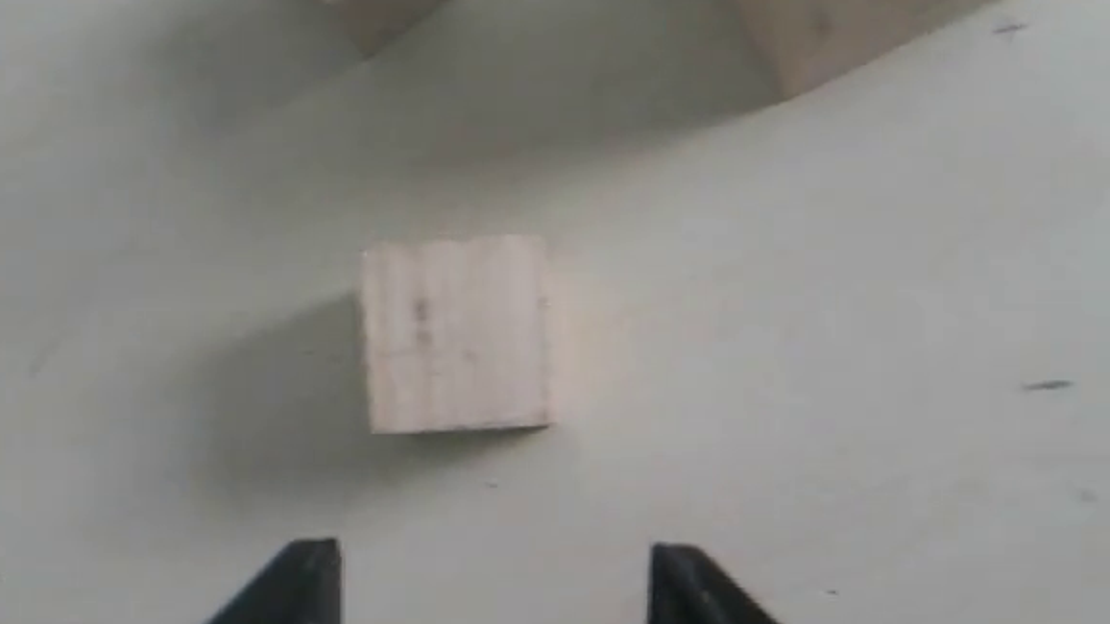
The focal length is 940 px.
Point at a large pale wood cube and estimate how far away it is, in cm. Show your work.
Pixel: (456, 312)
Opposite edges: (452, 242), (460, 429)
Size in the image = √((460 - 452)² + (429 - 242)²) = 187 px
True size ≈ 4.8 cm
Distance = focal length × true size / size in the image = 940 × 4.8 / 187 = 24.1 cm
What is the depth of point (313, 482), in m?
0.293
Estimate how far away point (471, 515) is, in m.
0.288
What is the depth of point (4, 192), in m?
0.310
